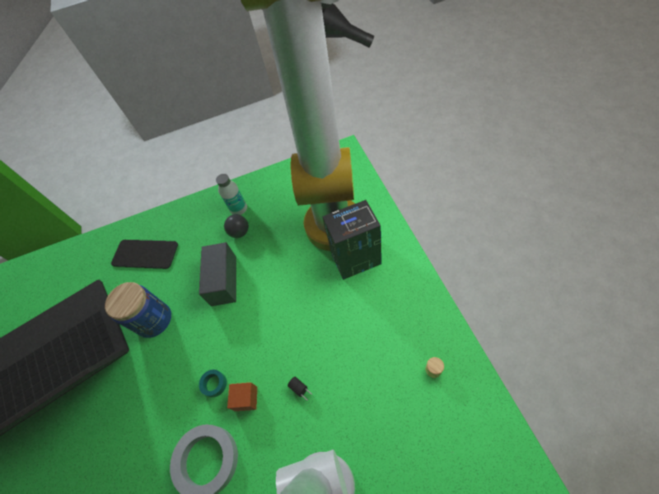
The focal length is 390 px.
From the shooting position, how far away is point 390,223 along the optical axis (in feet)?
2.919

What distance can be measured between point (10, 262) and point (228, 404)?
72.8cm

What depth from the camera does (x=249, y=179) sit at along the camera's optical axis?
39.90 inches

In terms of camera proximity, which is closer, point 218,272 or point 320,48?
point 320,48

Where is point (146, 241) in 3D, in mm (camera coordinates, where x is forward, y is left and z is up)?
(941, 447, 13)

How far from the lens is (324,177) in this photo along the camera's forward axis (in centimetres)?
70.2

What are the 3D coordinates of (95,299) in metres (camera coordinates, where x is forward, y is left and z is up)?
(0.871, 0.527, -0.118)

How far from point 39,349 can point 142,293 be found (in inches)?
11.88

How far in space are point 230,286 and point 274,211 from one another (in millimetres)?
233

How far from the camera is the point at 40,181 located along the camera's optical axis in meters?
2.360

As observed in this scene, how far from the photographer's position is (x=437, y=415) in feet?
2.216

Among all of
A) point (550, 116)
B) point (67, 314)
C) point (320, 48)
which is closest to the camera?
point (320, 48)

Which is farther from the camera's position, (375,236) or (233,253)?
(233,253)

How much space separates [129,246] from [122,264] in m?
0.050

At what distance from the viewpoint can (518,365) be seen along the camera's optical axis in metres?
1.486

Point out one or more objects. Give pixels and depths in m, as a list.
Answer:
- block (217, 274): 0.798 m
- cylinder (434, 367): 0.686 m
- phone (145, 253): 0.923 m
- bottle (231, 194): 0.891 m

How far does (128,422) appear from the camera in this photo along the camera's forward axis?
2.411 feet

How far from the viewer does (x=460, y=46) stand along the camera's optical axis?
8.259 ft
